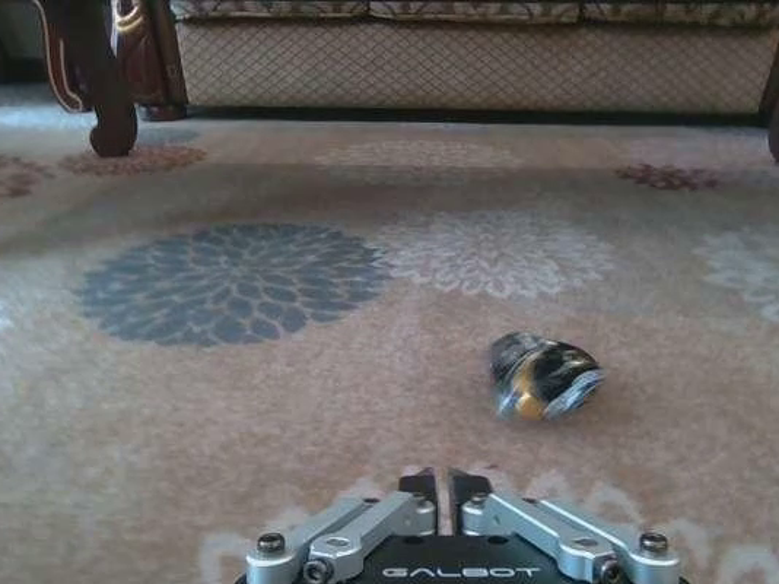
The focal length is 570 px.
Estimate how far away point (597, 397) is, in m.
0.488
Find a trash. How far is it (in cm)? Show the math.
Position in the image: (544, 377)
Edge pixels: (491, 371), (598, 385)
Apparent span = √((598 - 491)² + (385 - 371)²) = 108 px
Physical span ≈ 8.5 cm
Depth = focal length × physical span / apparent span = 570 × 8.5 / 108 = 44.9 cm
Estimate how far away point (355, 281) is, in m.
0.692
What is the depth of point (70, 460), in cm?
41.7
